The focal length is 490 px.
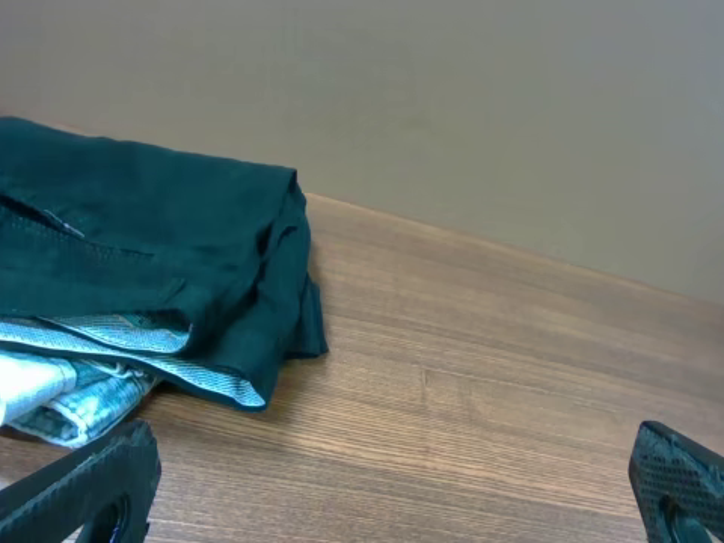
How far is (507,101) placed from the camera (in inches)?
21.26

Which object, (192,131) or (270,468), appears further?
(192,131)

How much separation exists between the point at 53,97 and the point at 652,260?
0.769 meters

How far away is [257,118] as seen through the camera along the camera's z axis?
0.580 meters

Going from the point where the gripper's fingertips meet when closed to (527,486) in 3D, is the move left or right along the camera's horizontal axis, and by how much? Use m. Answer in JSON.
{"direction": "right", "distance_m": 0.101}

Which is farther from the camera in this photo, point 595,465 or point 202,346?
point 595,465

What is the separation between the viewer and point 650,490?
85mm

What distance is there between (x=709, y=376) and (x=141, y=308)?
21.31 inches

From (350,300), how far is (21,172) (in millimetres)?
254

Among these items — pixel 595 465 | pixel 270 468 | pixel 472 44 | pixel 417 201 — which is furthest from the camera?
pixel 417 201

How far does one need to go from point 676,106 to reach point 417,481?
50.4 cm

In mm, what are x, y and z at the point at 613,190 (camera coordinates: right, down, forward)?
(310, -100, 581)

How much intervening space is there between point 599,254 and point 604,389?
265 mm

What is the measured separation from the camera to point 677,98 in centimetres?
51.8

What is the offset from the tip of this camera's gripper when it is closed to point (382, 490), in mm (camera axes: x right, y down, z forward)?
(6, 93, 187)

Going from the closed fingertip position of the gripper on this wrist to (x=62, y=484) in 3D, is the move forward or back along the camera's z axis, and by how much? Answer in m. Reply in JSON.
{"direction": "back", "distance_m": 0.023}

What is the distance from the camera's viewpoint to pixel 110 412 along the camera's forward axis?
0.856ft

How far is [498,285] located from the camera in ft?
1.753

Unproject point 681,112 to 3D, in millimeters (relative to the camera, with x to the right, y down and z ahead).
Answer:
(362, -181, 526)

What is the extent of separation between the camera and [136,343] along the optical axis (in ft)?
0.815

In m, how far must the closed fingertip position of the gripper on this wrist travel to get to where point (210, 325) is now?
0.190

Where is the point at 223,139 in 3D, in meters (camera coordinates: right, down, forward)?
(-0.164, -0.158, 0.598)

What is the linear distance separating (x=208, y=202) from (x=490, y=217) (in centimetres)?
35.8

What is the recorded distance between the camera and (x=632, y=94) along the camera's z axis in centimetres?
52.2

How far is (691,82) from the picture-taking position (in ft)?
1.666

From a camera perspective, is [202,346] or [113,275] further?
[113,275]

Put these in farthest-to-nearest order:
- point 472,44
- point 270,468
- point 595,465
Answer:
point 472,44
point 595,465
point 270,468
